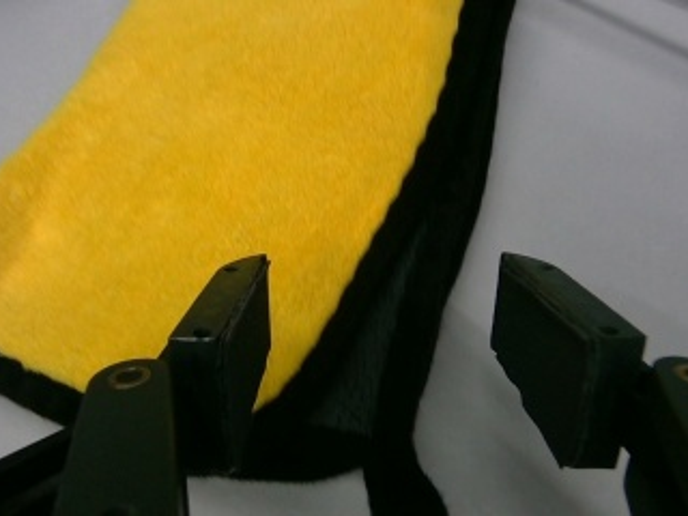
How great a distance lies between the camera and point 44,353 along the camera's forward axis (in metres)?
0.15

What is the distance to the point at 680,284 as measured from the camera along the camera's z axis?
0.13 metres

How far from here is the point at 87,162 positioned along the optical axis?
0.18 metres

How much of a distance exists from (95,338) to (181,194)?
56 mm

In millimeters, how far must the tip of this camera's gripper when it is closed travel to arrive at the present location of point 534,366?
41

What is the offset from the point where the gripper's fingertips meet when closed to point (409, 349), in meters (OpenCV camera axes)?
(0.010, 0.019, 0.018)

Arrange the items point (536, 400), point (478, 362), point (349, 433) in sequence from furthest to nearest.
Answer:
point (478, 362) > point (349, 433) > point (536, 400)

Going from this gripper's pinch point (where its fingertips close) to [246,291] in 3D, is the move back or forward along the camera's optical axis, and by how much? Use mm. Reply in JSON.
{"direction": "back", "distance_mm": 30}

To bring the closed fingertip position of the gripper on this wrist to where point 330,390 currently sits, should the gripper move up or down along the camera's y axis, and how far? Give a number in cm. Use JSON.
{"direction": "down", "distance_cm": 2.6}

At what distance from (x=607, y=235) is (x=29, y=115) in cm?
22.7

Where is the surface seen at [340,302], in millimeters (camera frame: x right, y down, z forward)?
(-1, 12, 130)

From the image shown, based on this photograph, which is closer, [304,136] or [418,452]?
[418,452]

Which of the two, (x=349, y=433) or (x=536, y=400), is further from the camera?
(x=349, y=433)

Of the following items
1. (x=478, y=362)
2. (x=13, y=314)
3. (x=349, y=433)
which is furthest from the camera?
(x=13, y=314)

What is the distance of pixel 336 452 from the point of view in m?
0.10

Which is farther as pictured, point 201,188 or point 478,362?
point 201,188

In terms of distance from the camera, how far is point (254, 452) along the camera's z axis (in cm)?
11.0

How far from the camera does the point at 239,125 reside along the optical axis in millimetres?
175

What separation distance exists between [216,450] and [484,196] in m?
0.11

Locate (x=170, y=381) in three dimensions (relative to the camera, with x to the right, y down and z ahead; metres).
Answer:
(-0.024, 0.017, 0.065)

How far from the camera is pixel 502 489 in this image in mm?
115

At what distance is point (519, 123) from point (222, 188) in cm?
10.6

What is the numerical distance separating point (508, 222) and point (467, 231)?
13 mm

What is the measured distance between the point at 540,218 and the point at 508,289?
2.47 inches

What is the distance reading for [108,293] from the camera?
15.5cm

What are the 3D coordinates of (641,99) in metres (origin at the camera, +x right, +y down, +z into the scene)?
(0.101, -0.054, 0.158)

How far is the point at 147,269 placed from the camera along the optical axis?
156 millimetres
